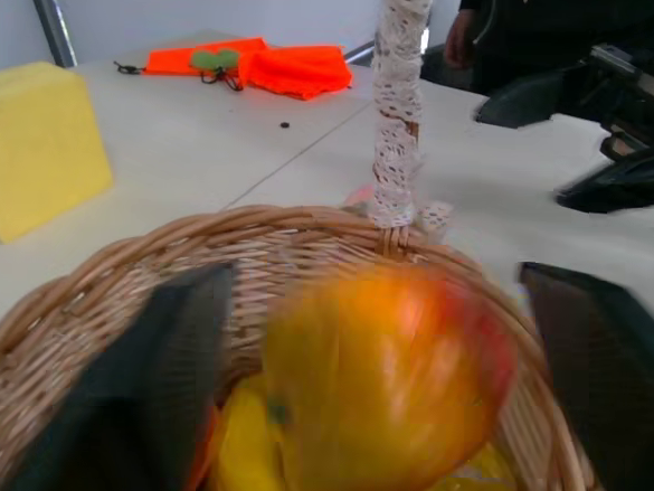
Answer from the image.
The surface at x=7, y=78 or the surface at x=514, y=469, farther from camera?
Answer:
Of the surface at x=7, y=78 and the surface at x=514, y=469, the more remote from the camera is the surface at x=7, y=78.
Tell me the distance between the camera and the yellow fruits at x=250, y=469.
Answer:
The camera depth at the yellow fruits at x=250, y=469 is 16.9 centimetres.
Quick one: the surface at x=179, y=295 or the surface at x=26, y=113, which is farther out from the camera?
Answer:
As for the surface at x=26, y=113 and the surface at x=179, y=295, the farther away is the surface at x=26, y=113.
How far back from the lens is the surface at x=207, y=258?
Answer:
The surface at x=207, y=258 lies at roughly 21.2 centimetres from the camera.
Please report the distance between the lens and the surface at x=400, y=375.
Answer:
The surface at x=400, y=375 sits 9.9 centimetres from the camera.
